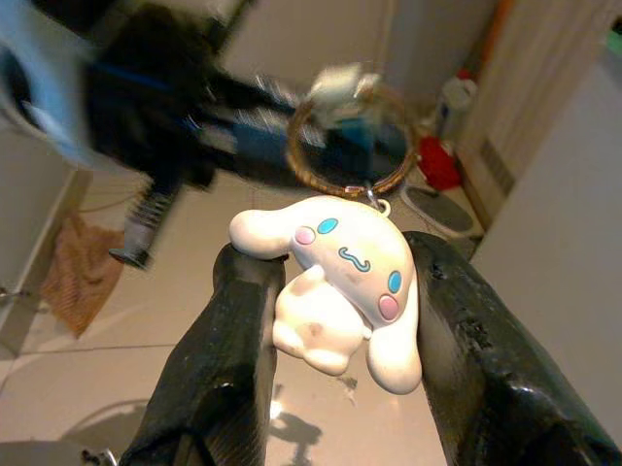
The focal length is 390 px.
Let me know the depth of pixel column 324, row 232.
The camera is 0.082 m from pixel column 324, row 232.
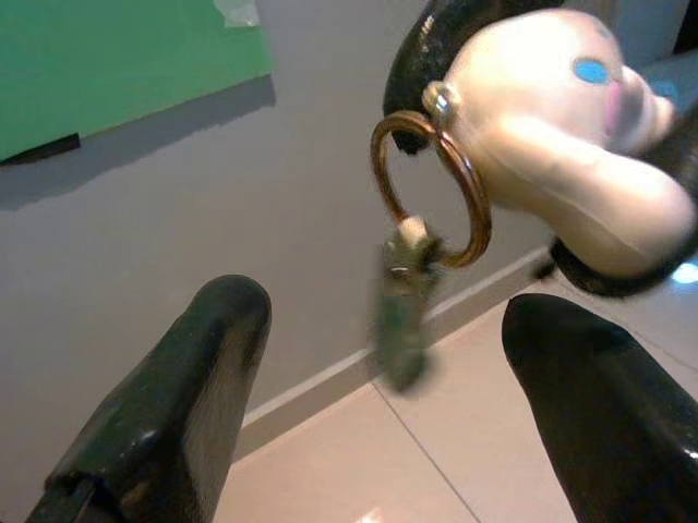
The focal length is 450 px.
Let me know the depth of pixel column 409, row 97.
The camera is 0.094 m from pixel column 409, row 97.
